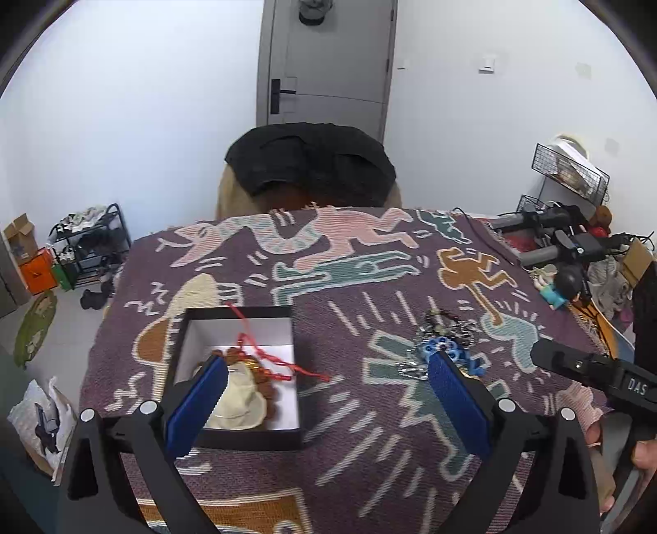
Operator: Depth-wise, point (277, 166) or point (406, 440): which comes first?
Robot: Point (406, 440)
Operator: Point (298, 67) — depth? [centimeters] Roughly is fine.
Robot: 112 cm
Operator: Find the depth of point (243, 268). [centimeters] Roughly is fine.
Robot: 36 cm
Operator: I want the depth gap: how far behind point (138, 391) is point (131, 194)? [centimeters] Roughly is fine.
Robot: 105 cm
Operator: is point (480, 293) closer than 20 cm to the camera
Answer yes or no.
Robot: No
